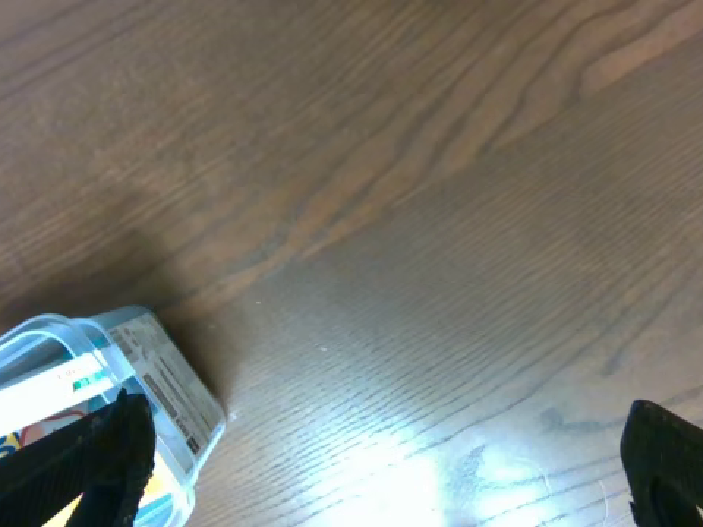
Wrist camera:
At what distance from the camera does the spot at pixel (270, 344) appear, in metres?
0.341 metres.

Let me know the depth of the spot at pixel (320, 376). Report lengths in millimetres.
340 millimetres.

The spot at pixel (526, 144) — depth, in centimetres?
31.1 centimetres.

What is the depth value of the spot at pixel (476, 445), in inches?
13.3 inches.

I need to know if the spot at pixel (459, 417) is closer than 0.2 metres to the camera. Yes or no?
No.

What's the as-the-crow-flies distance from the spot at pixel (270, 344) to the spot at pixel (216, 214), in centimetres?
9.8 centimetres.

